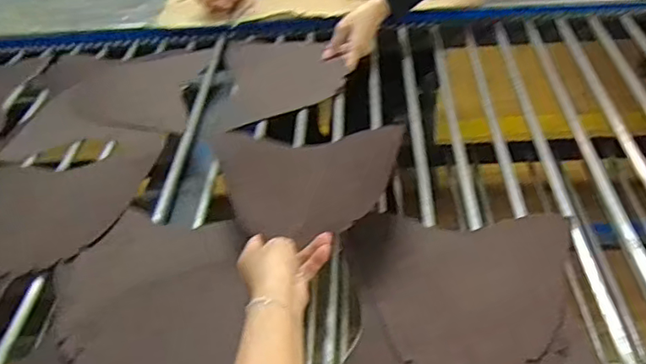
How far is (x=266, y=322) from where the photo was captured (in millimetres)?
436

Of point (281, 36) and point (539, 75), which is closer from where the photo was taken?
point (539, 75)

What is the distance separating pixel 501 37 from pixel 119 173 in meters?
0.678

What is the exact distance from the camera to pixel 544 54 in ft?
3.044

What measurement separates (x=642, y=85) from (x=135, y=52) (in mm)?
878

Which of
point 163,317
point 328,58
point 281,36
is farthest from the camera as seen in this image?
point 281,36

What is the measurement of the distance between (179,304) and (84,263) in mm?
128

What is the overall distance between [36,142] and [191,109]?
0.800 feet

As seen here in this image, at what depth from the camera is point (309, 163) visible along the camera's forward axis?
721 mm

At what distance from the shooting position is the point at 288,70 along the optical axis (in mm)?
942

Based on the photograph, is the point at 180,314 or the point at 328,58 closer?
the point at 180,314

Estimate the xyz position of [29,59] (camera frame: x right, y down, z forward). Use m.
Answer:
(-0.552, -0.229, 1.064)

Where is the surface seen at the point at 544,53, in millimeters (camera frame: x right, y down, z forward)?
(373, -215, 930)

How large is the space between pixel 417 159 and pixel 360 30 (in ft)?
0.897

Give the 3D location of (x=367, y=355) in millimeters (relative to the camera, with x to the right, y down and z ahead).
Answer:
(43, 169, 537)

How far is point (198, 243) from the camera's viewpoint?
2.213 ft

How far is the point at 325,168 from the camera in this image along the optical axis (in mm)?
713

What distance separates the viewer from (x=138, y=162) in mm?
830

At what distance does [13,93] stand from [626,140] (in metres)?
0.990

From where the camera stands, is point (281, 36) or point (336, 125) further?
point (281, 36)

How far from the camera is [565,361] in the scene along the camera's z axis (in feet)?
1.690

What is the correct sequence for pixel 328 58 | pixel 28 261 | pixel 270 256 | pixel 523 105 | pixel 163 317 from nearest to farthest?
pixel 270 256, pixel 163 317, pixel 28 261, pixel 523 105, pixel 328 58

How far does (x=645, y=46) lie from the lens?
2.989 ft
